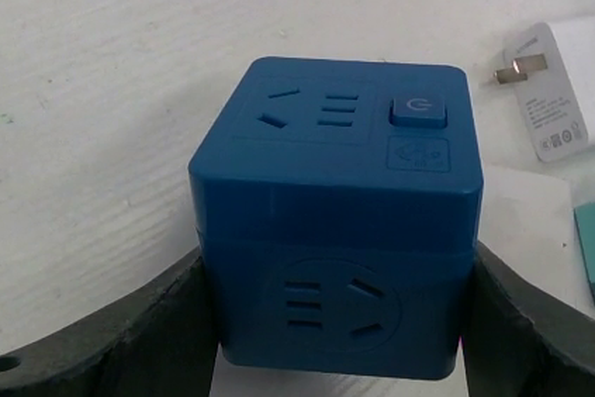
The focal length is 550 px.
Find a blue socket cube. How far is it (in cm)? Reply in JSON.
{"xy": [335, 169], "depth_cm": 10.8}
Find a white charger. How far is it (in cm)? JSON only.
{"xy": [588, 78], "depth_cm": 21.3}
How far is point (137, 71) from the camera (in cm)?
17.9
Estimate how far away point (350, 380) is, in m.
0.18
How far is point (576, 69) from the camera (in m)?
0.21
